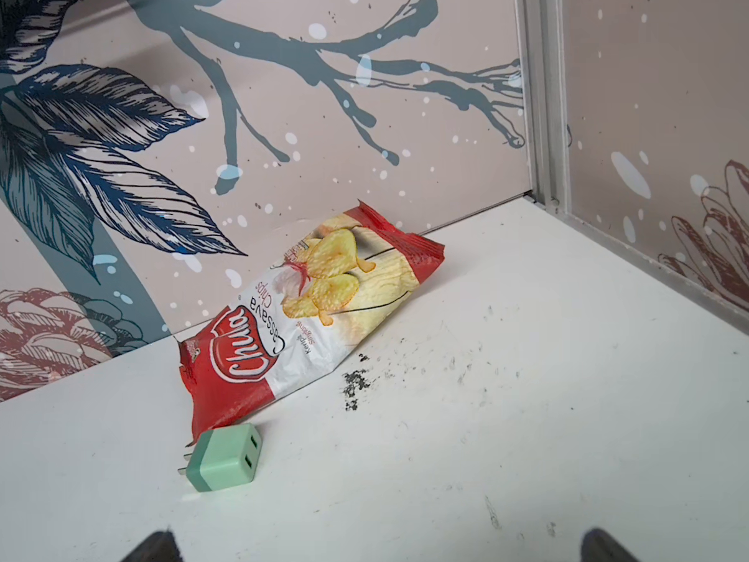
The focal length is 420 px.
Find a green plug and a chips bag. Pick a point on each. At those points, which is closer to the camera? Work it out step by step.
Green plug: pixel (224, 458), depth ≈ 31.7 cm
Chips bag: pixel (303, 315), depth ≈ 40.0 cm
Depths: 31.7 < 40.0
Closer to the camera: green plug
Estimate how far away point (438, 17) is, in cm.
48.9
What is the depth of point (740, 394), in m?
0.267
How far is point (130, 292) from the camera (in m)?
0.566
